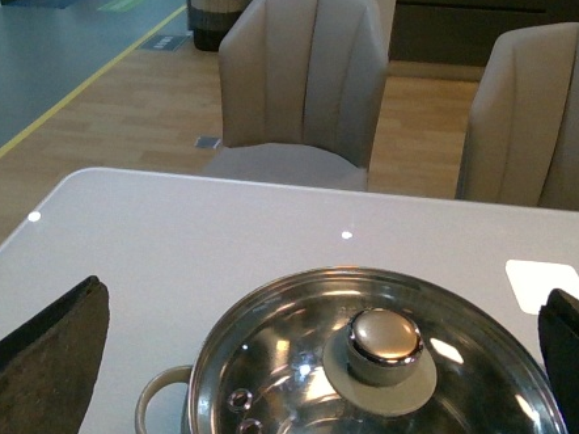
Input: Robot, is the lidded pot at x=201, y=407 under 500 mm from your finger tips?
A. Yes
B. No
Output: A
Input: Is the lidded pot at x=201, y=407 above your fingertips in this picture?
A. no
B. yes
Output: A
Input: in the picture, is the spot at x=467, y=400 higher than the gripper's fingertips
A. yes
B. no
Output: B
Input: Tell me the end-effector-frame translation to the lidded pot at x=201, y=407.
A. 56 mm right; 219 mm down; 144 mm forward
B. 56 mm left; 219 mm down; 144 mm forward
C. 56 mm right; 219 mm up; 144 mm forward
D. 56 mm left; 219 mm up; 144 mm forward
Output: B
